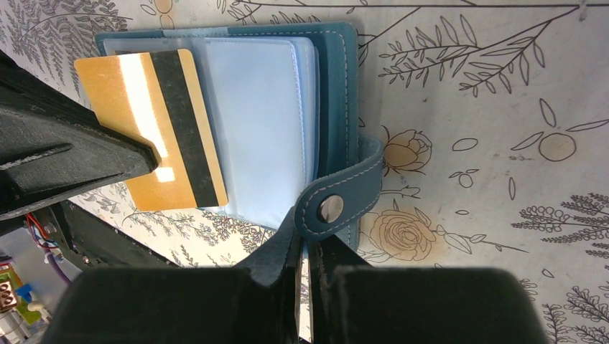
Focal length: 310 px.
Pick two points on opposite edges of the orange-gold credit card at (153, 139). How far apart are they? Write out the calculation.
True size: about 8.4 cm
Edge pixels: (132, 53), (170, 209)
Apparent size = sqrt((170 - 132)^2 + (209 - 53)^2) = 161 px
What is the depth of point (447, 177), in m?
0.116
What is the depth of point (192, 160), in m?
0.162
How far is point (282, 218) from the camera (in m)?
0.158
